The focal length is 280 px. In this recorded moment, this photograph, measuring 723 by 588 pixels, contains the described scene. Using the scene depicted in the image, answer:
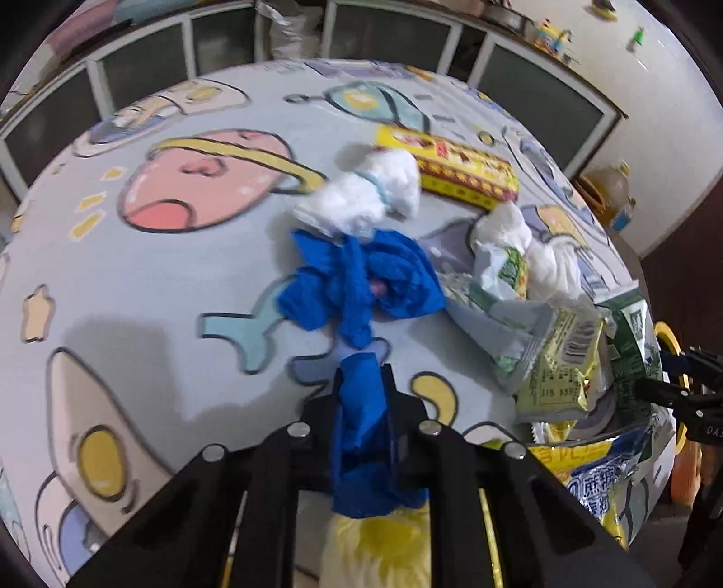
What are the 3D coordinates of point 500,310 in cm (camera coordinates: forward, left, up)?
(12.3, -6.7, -0.1)

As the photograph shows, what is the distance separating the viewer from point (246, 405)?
4.68 inches

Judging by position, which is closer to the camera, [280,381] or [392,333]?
[280,381]

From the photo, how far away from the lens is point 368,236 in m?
0.146

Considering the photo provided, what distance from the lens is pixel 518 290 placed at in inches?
5.70

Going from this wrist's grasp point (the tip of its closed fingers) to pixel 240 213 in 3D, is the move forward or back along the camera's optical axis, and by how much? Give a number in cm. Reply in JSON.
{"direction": "forward", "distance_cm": 3.5}

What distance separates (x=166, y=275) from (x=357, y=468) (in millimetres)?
149

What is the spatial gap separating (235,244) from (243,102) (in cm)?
22.8

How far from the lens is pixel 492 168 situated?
0.183 m

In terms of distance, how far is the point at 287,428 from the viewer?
3.08 inches

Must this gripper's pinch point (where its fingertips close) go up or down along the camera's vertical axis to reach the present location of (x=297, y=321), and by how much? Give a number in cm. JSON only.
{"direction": "up", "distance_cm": 2.8}

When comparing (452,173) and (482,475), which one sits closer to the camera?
(482,475)

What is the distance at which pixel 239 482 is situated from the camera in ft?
0.208

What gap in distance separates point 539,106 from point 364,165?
3.875 ft

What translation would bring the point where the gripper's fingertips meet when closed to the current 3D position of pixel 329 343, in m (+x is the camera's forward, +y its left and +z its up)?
(0.009, 0.017, 0.017)

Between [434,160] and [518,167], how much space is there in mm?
184

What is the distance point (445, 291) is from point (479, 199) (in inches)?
3.50

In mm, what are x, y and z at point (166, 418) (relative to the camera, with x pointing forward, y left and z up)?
(106, 99, -56)

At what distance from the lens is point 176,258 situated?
0.472 feet

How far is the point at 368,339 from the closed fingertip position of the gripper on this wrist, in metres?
0.021

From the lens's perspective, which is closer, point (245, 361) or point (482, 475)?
point (482, 475)

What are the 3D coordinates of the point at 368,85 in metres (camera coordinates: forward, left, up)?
(0.299, -0.008, 0.312)

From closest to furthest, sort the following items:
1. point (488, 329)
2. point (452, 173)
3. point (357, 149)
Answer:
point (488, 329) < point (452, 173) < point (357, 149)

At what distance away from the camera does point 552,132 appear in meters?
0.794

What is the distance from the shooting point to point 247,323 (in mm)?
137

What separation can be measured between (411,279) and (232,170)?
6.54 inches

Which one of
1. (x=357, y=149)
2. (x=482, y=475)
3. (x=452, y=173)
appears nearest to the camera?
(x=482, y=475)
